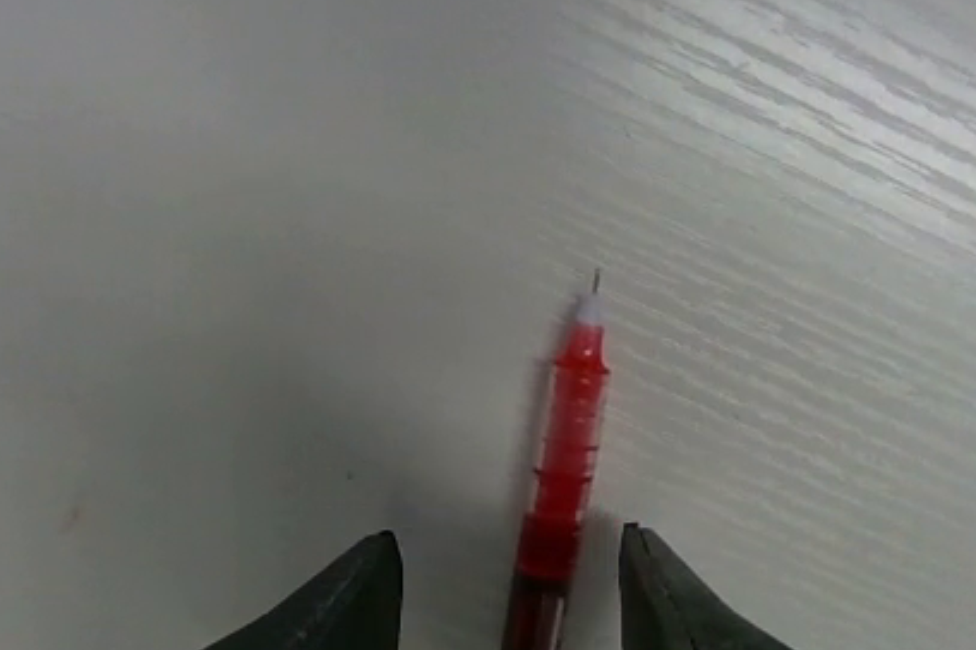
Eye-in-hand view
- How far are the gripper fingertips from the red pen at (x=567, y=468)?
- Roughly 0.016m
